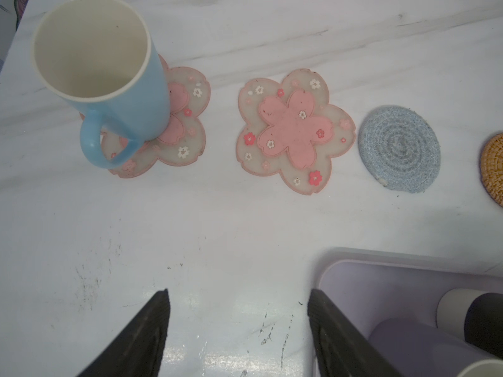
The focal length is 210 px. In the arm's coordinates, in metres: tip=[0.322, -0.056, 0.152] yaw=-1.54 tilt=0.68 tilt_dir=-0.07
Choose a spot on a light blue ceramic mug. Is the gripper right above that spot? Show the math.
Light blue ceramic mug: at (95, 58)
Where the gripper would land: (230, 260)
Gap right in the picture: about -0.125 m
Gap up in the picture: about 0.173 m
Picture right, in the arm's axes = (cos(yaw), sin(yaw)) = (cos(-1.54), sin(-1.54)) = (0.031, -1.000)
Picture up, in the arm's axes = (-sin(yaw), cos(yaw)) = (1.000, 0.031)
Move = gap right * picture right + gap up * picture up = -0.125 * (0.031, -1.000) + 0.173 * (1.000, 0.031) = (0.169, 0.130) m
Target = tip + move = (0.322, -0.056) + (0.169, 0.130) = (0.491, 0.074) m
Distance to move = sqrt(0.169^2 + 0.130^2) = 0.213 m
Lined up (within 0.02 m)? 0.213 >= 0.02, so no
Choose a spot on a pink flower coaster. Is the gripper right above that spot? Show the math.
Pink flower coaster: at (298, 131)
Where the gripper would land: (230, 260)
Gap right in the picture: about 0.084 m
Gap up in the picture: about 0.142 m
Picture right, in the arm's axes = (cos(yaw), sin(yaw)) = (cos(-1.54), sin(-1.54)) = (0.031, -1.000)
Picture up, in the arm's axes = (-sin(yaw), cos(yaw)) = (1.000, 0.031)
Move = gap right * picture right + gap up * picture up = 0.084 * (0.031, -1.000) + 0.142 * (1.000, 0.031) = (0.145, -0.080) m
Target = tip + move = (0.322, -0.056) + (0.145, -0.080) = (0.467, -0.136) m
Distance to move = sqrt(0.145^2 + (-0.080)^2) = 0.166 m
Lined up (within 0.02 m)? 0.166 >= 0.02, so no
